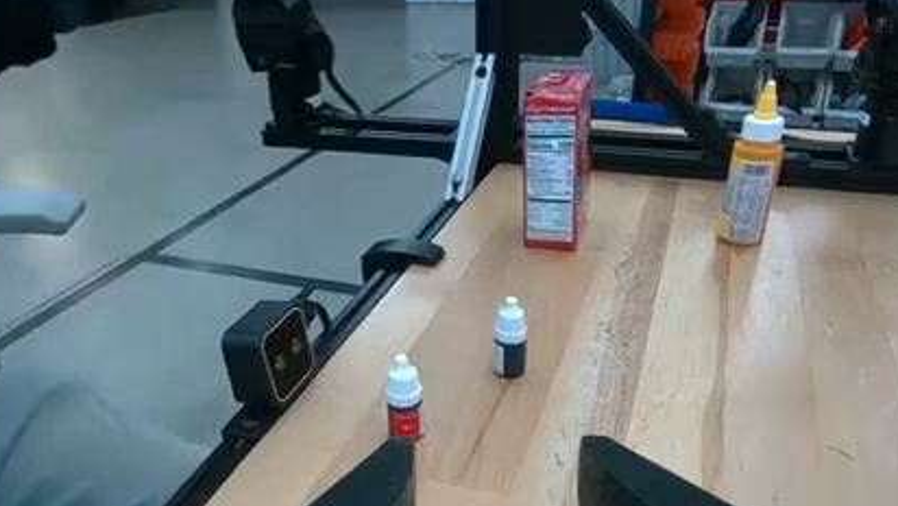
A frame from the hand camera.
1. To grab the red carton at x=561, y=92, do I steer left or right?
right
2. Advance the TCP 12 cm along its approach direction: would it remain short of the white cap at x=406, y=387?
yes
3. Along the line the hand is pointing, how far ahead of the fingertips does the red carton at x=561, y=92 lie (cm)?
43.8 cm
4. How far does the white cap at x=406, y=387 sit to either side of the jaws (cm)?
2.0 cm to the left
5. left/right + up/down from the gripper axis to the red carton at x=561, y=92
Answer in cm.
8.6 cm to the right; 4.7 cm up
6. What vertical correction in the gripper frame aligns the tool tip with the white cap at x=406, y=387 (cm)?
9.0 cm down
